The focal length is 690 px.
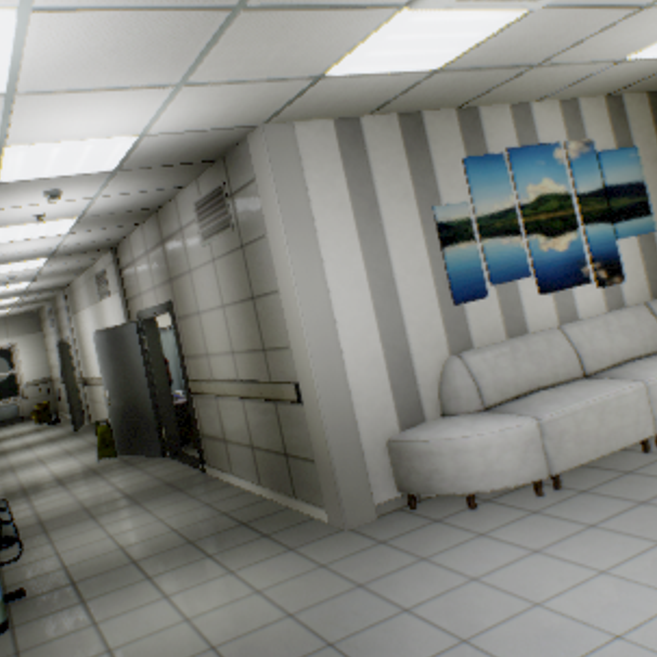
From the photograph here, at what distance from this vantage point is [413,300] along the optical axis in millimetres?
6088

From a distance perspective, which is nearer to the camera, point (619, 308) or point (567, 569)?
point (567, 569)

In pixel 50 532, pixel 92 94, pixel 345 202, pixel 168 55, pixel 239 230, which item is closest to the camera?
pixel 168 55

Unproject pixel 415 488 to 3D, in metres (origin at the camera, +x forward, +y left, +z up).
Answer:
(5.67, -0.66, -1.25)

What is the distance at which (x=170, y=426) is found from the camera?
1014cm

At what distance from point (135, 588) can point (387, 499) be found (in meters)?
2.08

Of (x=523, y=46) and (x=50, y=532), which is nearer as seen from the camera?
(x=523, y=46)

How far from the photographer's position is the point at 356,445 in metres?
5.70

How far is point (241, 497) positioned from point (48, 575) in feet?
6.62

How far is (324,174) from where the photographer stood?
5.74m

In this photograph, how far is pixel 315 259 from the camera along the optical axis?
5620 mm

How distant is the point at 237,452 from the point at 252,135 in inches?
139

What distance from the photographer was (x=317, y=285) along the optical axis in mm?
5617

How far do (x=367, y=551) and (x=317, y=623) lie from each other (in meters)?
1.02

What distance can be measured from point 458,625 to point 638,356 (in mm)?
4084

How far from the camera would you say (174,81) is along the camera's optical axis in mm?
4042

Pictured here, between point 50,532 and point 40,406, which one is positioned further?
point 40,406

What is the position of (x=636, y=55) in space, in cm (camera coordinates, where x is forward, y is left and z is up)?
(598, -258, 234)

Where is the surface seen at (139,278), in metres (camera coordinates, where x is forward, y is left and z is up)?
(9.73, 2.74, 0.74)

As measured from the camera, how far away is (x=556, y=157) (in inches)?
275

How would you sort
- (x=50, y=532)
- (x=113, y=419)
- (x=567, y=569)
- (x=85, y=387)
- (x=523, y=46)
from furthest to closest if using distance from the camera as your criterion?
(x=85, y=387)
(x=113, y=419)
(x=50, y=532)
(x=523, y=46)
(x=567, y=569)

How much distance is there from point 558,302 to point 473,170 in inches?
60.7

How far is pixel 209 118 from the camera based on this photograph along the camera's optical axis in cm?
495
